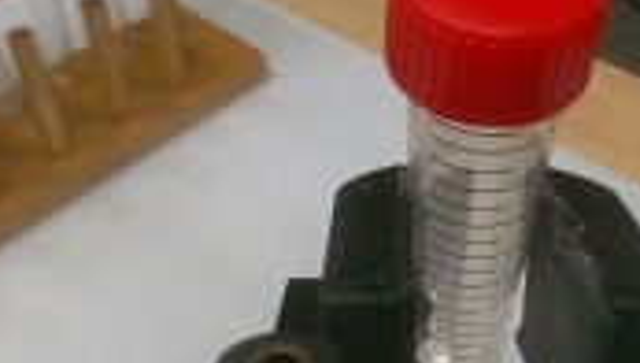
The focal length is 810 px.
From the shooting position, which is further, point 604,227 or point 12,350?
point 12,350

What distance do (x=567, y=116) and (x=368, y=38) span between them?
11.9 cm

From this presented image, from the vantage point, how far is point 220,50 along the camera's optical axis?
0.382m

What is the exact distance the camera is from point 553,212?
8.5 centimetres

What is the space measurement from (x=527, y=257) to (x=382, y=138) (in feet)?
0.873

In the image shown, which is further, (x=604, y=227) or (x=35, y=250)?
(x=35, y=250)

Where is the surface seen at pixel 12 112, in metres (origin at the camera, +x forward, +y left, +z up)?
(0.350, 0.127, 0.029)

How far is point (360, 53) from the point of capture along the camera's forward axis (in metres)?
0.404

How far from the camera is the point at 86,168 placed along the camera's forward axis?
33.1 cm

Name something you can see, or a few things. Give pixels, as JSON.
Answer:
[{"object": "clear red-capped tube", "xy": [497, 12]}]

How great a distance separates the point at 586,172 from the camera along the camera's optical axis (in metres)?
0.339

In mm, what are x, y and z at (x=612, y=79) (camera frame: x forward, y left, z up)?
(414, -155, 54)

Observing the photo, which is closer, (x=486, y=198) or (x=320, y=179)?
(x=486, y=198)

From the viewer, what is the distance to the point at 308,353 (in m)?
0.070

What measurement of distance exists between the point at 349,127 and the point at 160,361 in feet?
0.450

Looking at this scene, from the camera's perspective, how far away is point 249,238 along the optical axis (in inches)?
12.51

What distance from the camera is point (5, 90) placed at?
34.5 cm

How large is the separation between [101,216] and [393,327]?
272 mm
